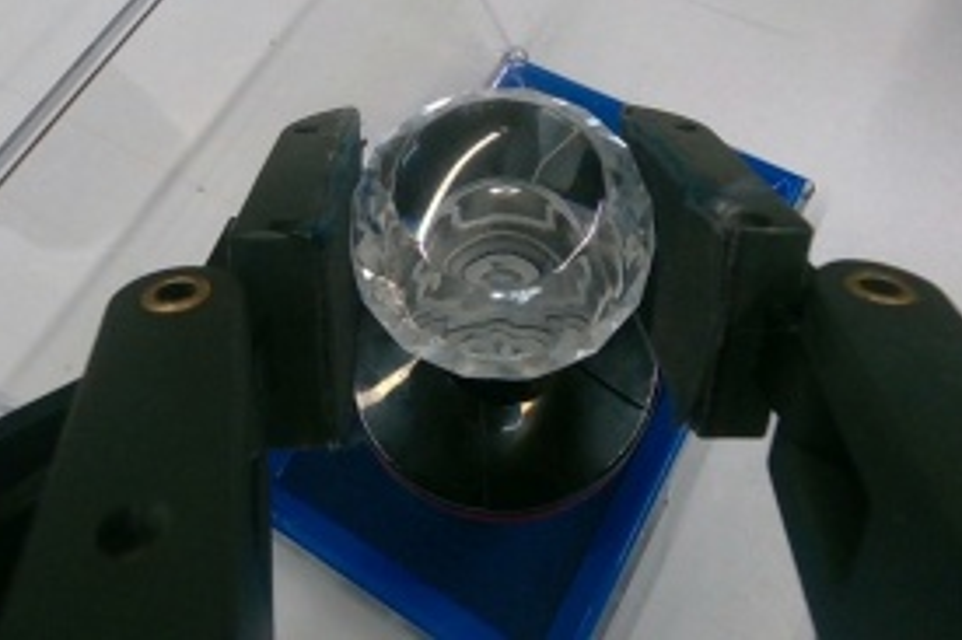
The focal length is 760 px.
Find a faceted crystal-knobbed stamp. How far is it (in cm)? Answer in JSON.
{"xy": [505, 243], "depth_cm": 9.2}
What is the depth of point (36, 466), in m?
0.070
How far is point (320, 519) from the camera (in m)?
0.167
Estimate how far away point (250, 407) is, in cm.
6.4
